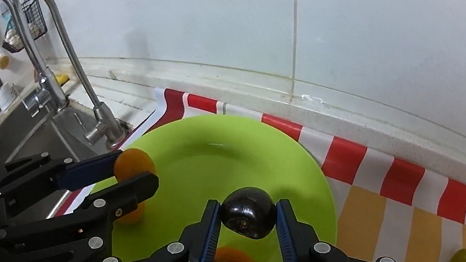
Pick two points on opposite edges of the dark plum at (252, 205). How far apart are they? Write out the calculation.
Physical size ≈ 2.7 cm
Edges: (239, 234), (260, 189)
Size in pixels = √((260 - 239)² + (234 - 189)²) = 50 px
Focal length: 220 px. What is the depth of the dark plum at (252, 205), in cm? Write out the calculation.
Distance = focal length × physical size / size in pixels = 220 × 2.7 / 50 = 11.9 cm
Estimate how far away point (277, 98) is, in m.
0.211
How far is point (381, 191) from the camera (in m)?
0.179
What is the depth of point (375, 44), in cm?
13.8
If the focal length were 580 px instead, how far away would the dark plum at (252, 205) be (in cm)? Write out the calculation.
Distance = focal length × physical size / size in pixels = 580 × 2.7 / 50 = 31.3 cm
